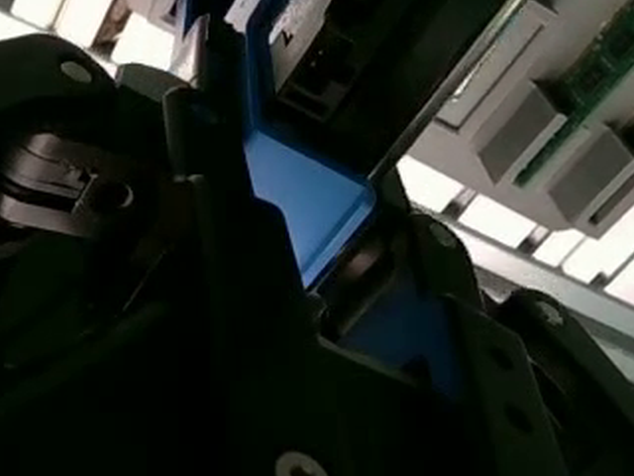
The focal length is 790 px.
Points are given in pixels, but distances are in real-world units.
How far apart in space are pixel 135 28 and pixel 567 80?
15.9 cm

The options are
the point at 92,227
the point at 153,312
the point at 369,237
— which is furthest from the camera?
the point at 369,237

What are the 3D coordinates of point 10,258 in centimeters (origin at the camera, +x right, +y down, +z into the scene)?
(-4.2, 0.3, 10.4)

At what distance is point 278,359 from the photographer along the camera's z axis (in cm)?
7.9

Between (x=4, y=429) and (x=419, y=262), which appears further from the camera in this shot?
(x=419, y=262)

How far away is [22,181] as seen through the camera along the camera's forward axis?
0.328 feet

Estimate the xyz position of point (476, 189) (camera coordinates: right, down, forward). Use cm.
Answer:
(6.3, -2.0, 32.6)

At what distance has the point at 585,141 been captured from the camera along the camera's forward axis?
12.34 inches

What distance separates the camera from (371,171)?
137 millimetres

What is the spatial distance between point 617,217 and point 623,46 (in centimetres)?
6.8

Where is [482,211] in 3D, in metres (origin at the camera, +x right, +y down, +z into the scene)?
(0.069, -0.012, 0.343)

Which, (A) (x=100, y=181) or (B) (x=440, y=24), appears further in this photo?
(B) (x=440, y=24)

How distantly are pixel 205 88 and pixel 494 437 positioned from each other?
0.239ft

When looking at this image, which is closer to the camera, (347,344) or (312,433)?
(312,433)

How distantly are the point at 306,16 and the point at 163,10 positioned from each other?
141 mm

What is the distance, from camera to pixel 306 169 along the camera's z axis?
0.425ft

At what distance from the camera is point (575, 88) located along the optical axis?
0.954 feet

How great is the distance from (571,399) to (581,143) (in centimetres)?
21.4

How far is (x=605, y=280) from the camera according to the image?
0.375 meters

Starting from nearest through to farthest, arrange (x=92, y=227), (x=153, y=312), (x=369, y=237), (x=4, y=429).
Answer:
(x=4, y=429), (x=153, y=312), (x=92, y=227), (x=369, y=237)

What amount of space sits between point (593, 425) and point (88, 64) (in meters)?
0.087

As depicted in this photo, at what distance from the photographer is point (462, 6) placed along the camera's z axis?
0.408 feet

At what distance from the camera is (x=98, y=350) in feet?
0.255
